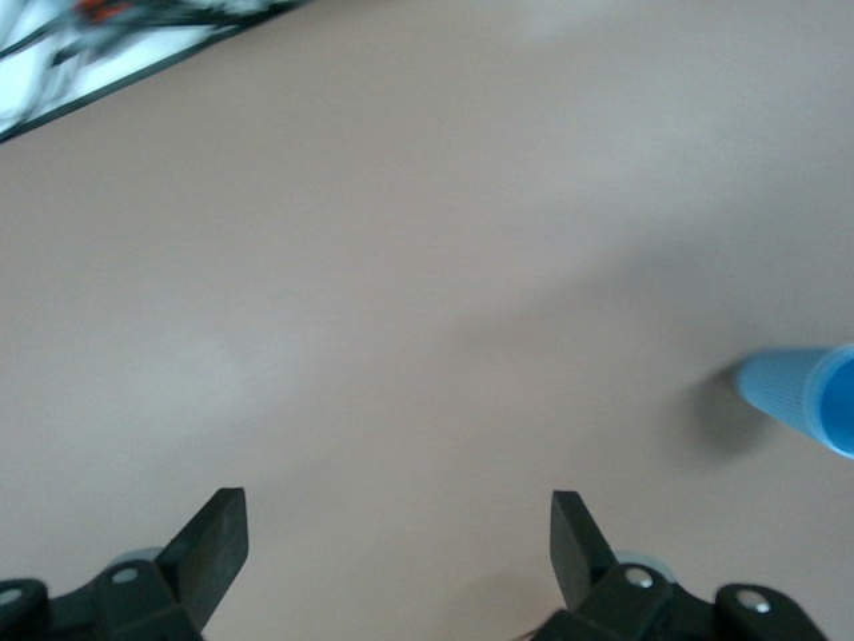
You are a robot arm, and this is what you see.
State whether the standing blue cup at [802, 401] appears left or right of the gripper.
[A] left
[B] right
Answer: B
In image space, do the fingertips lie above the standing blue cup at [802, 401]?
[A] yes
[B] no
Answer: B
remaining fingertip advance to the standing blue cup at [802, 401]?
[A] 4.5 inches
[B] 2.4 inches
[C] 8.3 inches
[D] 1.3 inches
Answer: C
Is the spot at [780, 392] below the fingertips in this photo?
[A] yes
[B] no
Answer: B
